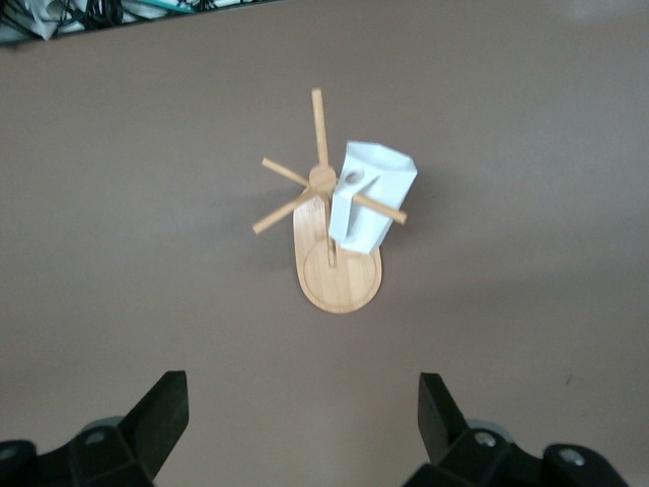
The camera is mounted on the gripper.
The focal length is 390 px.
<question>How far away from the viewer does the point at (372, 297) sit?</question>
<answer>Roughly 65.2 centimetres.</answer>
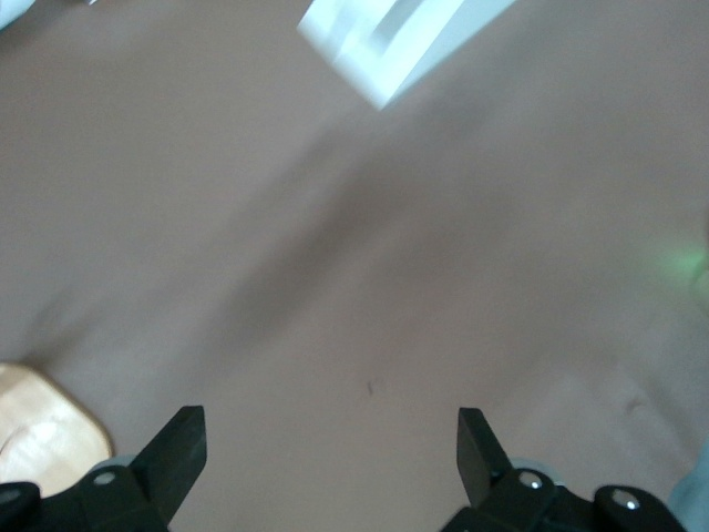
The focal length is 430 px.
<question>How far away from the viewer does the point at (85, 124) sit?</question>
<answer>Roughly 56.4 centimetres.</answer>
